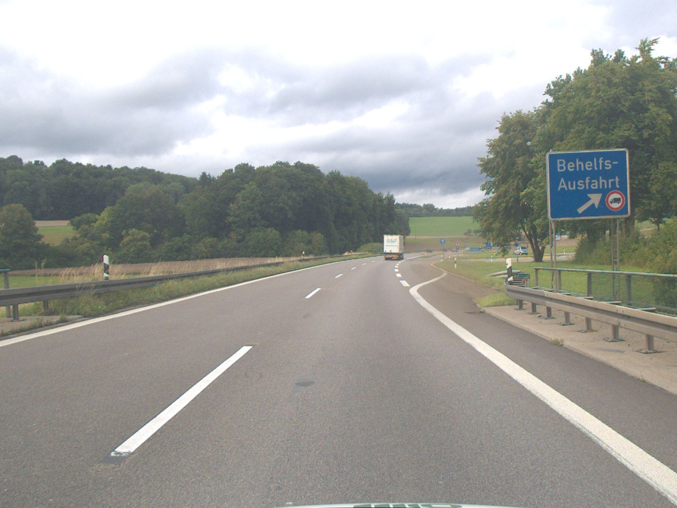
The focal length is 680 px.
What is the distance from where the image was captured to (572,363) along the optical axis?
31.0 feet

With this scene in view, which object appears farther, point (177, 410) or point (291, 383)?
point (291, 383)

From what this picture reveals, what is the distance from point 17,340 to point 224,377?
503cm

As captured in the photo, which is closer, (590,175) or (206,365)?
(206,365)

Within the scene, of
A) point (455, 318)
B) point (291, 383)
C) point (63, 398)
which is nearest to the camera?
point (63, 398)

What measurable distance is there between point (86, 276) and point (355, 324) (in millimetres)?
7474

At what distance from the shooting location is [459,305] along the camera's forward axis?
20.0m

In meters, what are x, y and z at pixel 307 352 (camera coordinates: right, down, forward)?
(-0.47, 1.43, 10.52)

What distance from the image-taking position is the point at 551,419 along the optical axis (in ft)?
20.6

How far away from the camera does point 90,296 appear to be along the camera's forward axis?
16.5m

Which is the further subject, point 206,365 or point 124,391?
point 206,365

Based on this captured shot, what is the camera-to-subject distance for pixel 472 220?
3003 inches

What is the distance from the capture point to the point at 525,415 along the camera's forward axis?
254 inches

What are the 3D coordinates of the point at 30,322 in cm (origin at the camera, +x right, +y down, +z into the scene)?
(-616, 131, 1401)

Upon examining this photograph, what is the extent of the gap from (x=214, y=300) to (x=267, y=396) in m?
14.5

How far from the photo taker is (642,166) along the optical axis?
1653 inches

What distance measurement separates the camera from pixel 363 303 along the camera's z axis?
803 inches

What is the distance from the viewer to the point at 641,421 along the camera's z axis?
6.11 m

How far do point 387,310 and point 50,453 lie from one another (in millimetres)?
13858

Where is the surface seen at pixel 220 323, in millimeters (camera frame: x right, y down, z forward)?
(-2485, 1405, 14600)

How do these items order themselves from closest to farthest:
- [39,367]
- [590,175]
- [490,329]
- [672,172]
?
[39,367]
[490,329]
[590,175]
[672,172]

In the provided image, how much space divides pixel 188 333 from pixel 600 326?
7769mm

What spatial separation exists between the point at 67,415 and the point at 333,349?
513 cm
